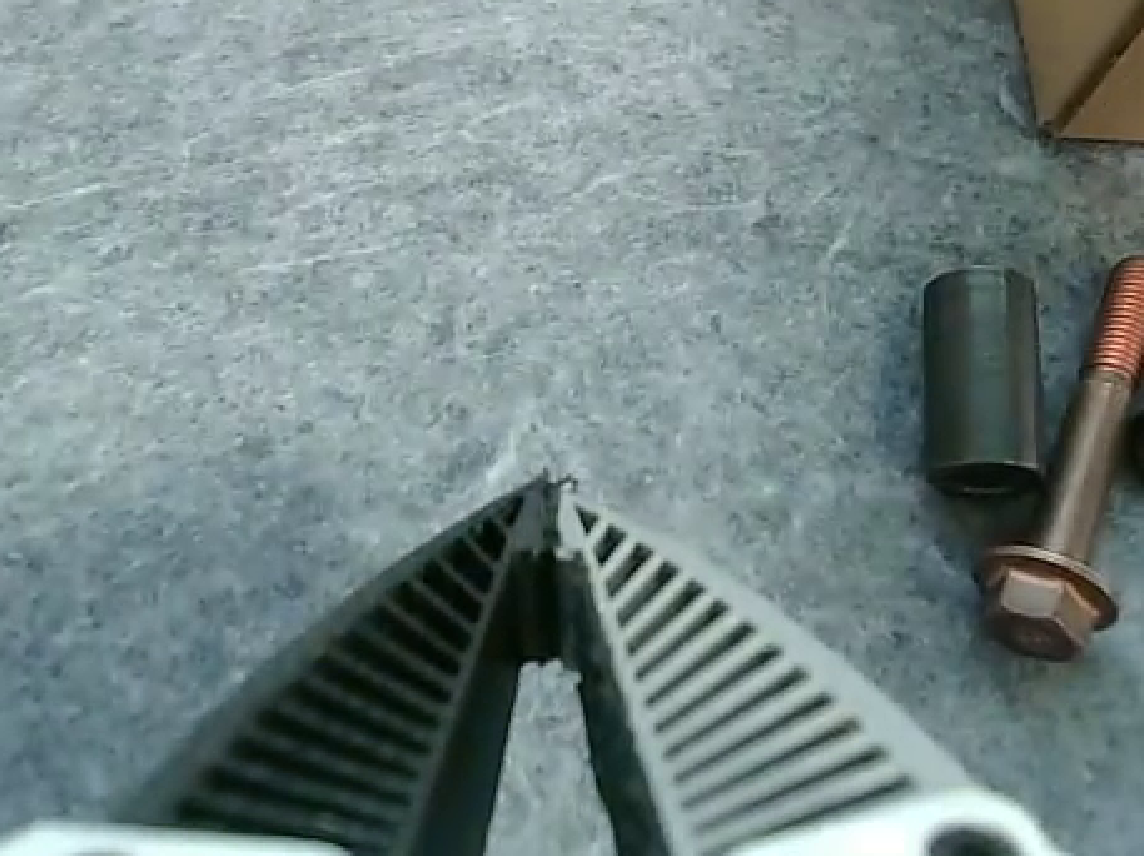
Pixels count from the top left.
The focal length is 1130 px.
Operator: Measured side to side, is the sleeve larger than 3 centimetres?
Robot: Nope.
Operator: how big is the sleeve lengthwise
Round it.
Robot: Lengthwise, the sleeve comes in at around 4 centimetres.
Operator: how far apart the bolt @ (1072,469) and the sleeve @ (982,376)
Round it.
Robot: Going straight from the bolt to the sleeve covers 2 centimetres.
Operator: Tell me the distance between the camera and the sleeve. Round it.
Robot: Seen from the camera, the sleeve lies at a depth of 17 centimetres.
